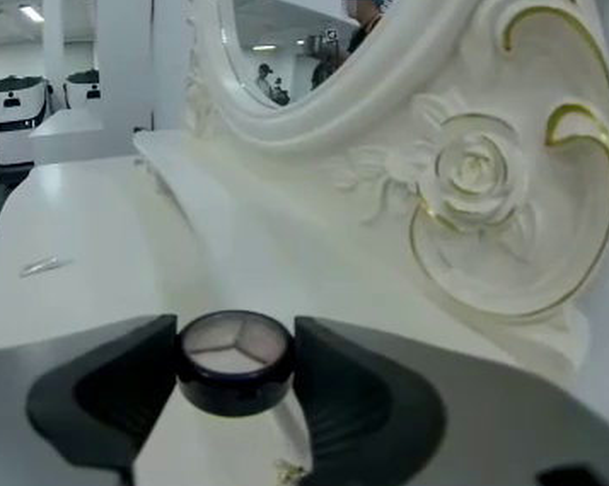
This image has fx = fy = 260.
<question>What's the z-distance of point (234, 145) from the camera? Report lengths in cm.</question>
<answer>About 35.8 centimeters.</answer>
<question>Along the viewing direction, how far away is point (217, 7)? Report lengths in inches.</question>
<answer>Somewhere near 12.9 inches.</answer>
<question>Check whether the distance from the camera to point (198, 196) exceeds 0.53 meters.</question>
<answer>no</answer>
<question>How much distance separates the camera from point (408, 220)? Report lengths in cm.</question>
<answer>About 19.0 centimeters from the camera.</answer>
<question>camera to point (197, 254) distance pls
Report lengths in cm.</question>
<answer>Roughly 32.5 centimeters.</answer>
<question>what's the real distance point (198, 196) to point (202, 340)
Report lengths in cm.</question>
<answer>They're about 21.3 centimeters apart.</answer>
